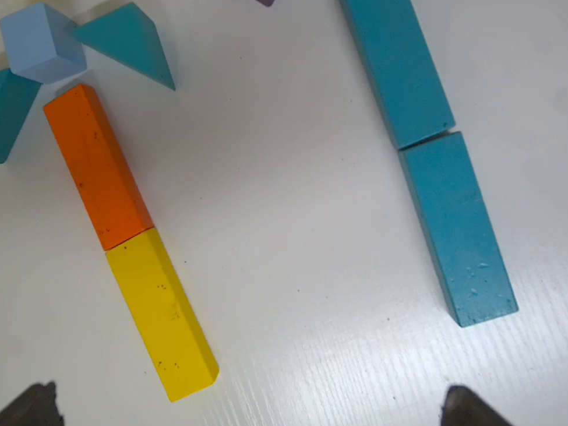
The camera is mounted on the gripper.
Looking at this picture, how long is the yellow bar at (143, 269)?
~9.0 cm
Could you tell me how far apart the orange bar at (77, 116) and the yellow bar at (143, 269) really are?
~9.2 cm
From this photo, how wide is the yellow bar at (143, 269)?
~3.3 cm
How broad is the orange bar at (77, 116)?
~3.2 cm
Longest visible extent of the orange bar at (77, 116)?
~8.8 cm
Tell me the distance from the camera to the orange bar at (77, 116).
~22.8 cm
